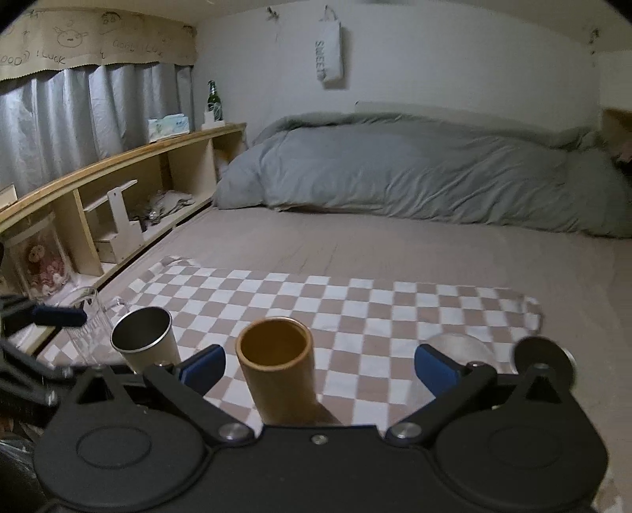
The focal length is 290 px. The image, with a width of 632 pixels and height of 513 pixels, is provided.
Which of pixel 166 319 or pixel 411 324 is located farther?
pixel 411 324

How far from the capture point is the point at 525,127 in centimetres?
103.3

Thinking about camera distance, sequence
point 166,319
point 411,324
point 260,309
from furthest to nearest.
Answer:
point 260,309 → point 411,324 → point 166,319

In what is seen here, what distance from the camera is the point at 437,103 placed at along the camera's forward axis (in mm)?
1132

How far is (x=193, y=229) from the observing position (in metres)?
0.939

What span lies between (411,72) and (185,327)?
136.2 centimetres

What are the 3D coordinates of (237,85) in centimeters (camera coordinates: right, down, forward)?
(-44.0, -97.0, 125.0)

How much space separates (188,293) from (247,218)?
1.853 feet

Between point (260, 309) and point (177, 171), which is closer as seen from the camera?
point (260, 309)

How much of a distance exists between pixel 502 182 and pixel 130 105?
62.32 inches

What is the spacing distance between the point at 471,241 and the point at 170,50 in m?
1.588

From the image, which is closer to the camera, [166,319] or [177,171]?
[166,319]

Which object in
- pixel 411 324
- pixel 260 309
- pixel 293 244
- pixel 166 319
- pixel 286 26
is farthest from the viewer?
pixel 286 26

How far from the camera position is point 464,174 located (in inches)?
38.79

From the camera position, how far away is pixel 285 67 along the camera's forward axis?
1.170 meters

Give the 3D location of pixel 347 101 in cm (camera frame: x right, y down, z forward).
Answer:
(11.8, -81.5, 121.8)

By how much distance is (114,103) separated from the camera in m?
0.818

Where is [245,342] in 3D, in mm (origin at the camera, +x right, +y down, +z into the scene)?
(-73, 65, 265)

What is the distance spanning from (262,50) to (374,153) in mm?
834

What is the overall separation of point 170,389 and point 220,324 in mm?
404

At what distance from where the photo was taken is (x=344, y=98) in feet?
3.991

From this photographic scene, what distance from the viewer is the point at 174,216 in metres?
0.972

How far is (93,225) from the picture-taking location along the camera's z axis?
70.2 centimetres
